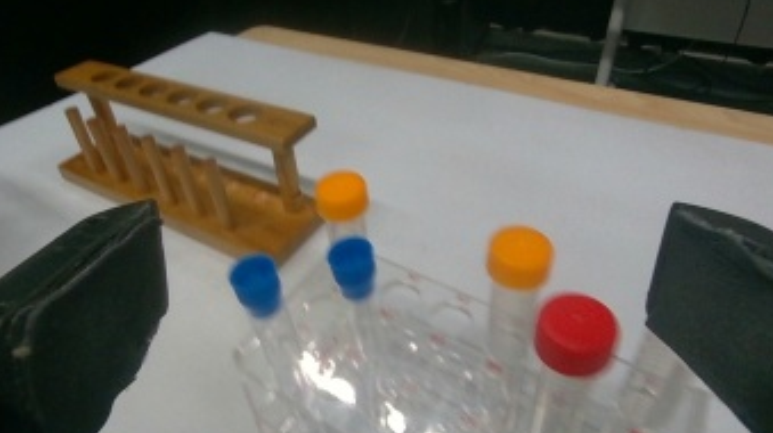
Prompt: Compared to 3 centimetres, is the orange cap at column 521, row 249 wider? Return a boolean.
Response: false

Prompt: What's the end-to-end length of the blue cap at column 350, row 254?
Response: End to end, the blue cap at column 350, row 254 spans about 2.2 centimetres.

Prompt: gripper aperture needed for the blue cap at column 350, row 254?
Response: The estimated width of the blue cap at column 350, row 254 is 1.5 centimetres.

